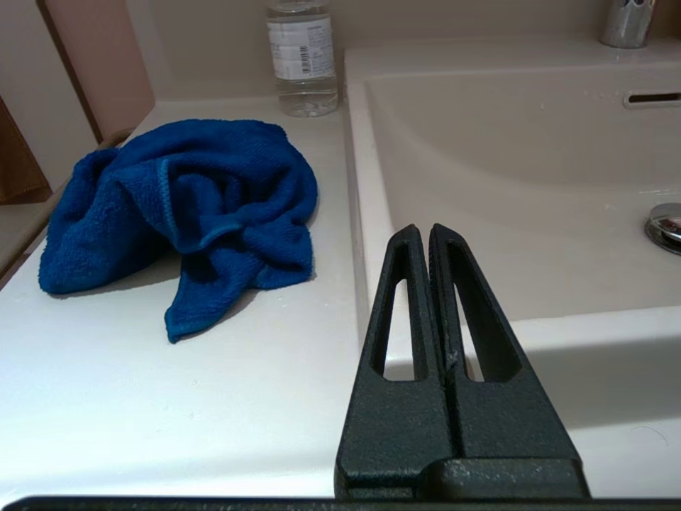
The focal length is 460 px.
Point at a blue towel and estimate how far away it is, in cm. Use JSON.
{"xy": [204, 189], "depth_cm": 27.0}
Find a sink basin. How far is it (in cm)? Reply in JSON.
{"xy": [526, 139], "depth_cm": 46.1}
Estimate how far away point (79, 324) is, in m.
0.243
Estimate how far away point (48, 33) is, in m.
0.453
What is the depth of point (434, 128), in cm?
44.6
